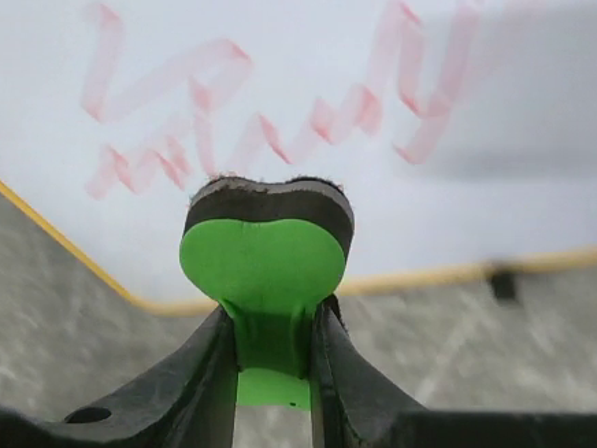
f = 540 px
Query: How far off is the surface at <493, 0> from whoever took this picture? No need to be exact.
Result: Close to 17 centimeters.
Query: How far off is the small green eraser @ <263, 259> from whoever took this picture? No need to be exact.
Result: Close to 11 centimeters.
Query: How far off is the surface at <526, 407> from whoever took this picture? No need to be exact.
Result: Close to 33 centimeters.
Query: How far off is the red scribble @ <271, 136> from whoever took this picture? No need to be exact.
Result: Close to 24 centimeters.
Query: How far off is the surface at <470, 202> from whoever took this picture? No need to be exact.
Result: Close to 24 centimeters.
